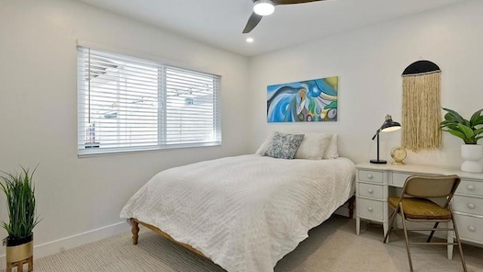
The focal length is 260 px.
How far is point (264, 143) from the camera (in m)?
3.770
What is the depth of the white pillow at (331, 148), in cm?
341.6
